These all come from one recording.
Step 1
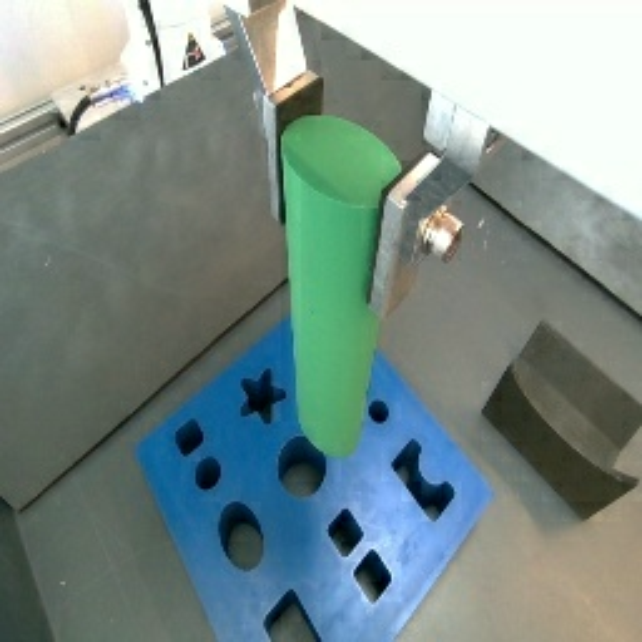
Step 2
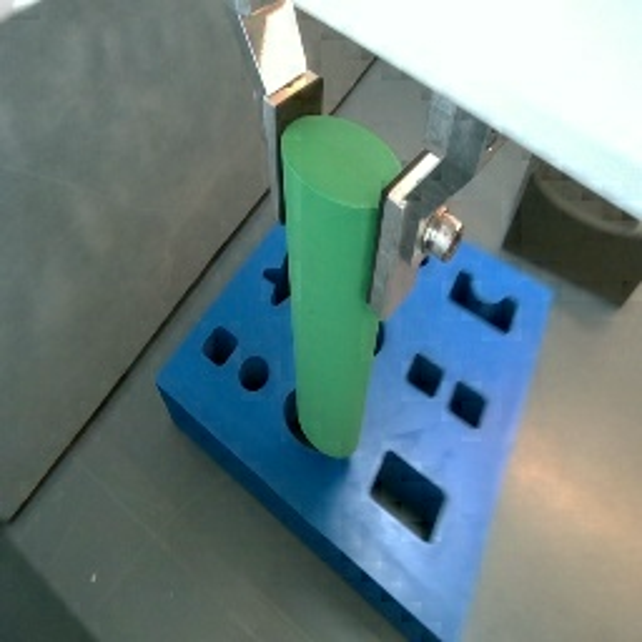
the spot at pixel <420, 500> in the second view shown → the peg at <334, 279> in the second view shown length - 17.4 cm
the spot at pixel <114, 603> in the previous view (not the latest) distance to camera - 33.7 cm
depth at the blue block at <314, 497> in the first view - 33.2 cm
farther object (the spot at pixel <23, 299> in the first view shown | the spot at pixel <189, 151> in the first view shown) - the spot at pixel <189, 151> in the first view shown
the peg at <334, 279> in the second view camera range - 14.5 cm
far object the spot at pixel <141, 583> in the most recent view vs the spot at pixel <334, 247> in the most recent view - the spot at pixel <141, 583> in the most recent view
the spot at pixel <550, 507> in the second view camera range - 28.9 cm
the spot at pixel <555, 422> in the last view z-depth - 32.1 cm
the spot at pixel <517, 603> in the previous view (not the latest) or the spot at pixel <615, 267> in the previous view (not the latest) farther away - the spot at pixel <615, 267> in the previous view (not the latest)
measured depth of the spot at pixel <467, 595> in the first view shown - 34.4 cm
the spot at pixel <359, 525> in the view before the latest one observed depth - 32.3 cm
